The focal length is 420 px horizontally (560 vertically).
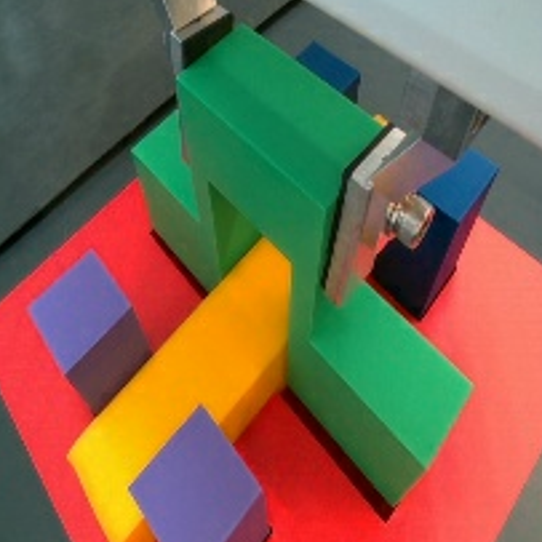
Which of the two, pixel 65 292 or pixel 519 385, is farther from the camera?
pixel 519 385

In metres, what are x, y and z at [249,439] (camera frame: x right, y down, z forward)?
(-0.010, 0.057, 0.187)

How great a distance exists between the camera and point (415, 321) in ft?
0.69

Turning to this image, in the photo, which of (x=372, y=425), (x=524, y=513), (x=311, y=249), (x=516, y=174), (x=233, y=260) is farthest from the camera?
(x=516, y=174)

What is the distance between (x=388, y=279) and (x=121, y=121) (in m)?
0.24

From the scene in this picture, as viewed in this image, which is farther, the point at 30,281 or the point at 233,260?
the point at 30,281

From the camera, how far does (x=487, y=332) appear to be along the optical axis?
20.6cm

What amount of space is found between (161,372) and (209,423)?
1.75 inches

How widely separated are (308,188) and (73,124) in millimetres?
272

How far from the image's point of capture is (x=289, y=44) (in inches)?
15.69

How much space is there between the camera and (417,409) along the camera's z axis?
15.1cm

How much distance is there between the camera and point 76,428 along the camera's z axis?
188 mm

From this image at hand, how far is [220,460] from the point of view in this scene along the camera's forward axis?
0.424 ft

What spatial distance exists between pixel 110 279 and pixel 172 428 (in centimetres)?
5.0

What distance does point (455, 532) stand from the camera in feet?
0.55

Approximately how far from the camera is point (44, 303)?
15.5cm

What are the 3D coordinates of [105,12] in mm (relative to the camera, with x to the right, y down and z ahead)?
(-133, -156, 329)

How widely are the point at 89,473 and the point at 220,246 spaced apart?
0.09 meters

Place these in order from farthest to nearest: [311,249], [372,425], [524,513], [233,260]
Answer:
[524,513] > [233,260] > [372,425] > [311,249]

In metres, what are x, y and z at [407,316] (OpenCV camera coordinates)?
(0.067, 0.017, 0.210)

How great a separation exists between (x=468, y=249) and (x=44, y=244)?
0.29m

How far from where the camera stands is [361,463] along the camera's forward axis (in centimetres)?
17.6

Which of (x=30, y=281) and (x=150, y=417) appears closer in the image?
(x=150, y=417)
